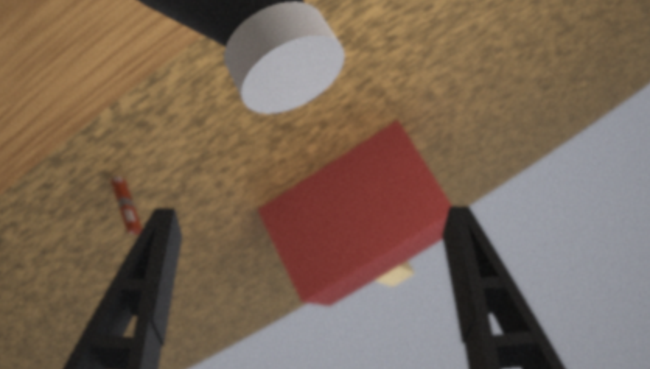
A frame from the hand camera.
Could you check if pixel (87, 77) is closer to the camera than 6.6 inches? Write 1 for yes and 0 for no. 0
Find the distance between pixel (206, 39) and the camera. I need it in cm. around 159.1 centimetres
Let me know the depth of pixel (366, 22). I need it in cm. around 187.1 centimetres
